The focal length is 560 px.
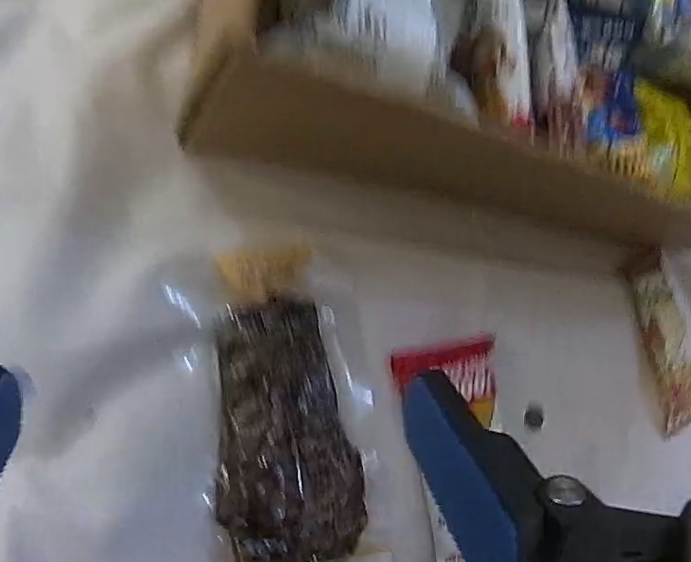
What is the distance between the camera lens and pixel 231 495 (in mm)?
162

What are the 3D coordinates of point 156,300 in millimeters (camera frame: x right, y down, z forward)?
(-59, 7, 169)

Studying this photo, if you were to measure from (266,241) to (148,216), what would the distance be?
0.134 feet

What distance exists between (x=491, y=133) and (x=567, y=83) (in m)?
0.10

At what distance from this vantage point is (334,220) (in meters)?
0.20

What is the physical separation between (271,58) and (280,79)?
0.41 inches

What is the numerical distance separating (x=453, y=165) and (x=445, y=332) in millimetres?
70

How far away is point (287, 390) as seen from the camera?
17.6 cm

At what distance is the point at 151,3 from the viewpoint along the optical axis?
0.630 ft

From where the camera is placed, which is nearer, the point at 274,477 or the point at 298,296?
the point at 274,477

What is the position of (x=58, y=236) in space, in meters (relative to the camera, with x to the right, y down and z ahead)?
(-0.090, -0.013, 0.159)

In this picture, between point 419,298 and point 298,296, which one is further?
point 419,298

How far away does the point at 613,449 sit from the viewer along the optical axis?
9.17 inches

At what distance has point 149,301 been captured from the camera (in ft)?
0.55

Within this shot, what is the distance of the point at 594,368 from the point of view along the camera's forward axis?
0.780ft

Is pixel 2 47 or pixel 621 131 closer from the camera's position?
pixel 2 47

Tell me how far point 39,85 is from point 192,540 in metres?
0.16

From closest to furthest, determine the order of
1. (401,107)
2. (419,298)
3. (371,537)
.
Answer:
(401,107), (371,537), (419,298)

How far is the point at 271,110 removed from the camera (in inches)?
5.31

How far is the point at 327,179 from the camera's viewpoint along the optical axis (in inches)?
7.93

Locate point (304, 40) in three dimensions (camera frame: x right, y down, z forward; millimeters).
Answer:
(-9, -66, 145)

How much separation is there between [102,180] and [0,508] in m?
0.11

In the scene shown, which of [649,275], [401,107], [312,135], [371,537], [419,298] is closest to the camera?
[401,107]
